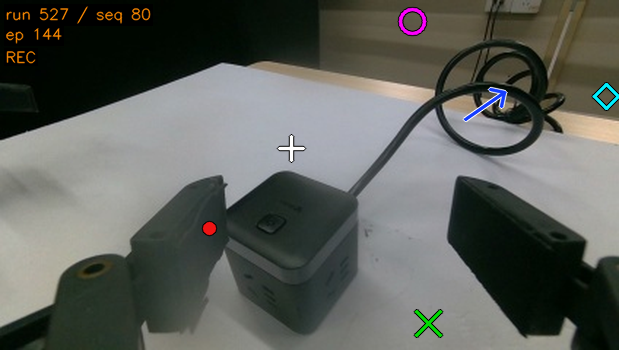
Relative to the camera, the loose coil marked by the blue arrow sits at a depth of 0.210 metres.
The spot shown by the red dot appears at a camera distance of 0.087 metres.
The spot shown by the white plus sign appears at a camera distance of 0.333 metres.
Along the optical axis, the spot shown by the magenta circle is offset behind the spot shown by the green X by 1.174 metres.
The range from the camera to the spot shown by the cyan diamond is 1.092 metres.
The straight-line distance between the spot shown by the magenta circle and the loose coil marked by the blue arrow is 1.320 metres.
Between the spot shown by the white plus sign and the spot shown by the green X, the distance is 0.213 metres.
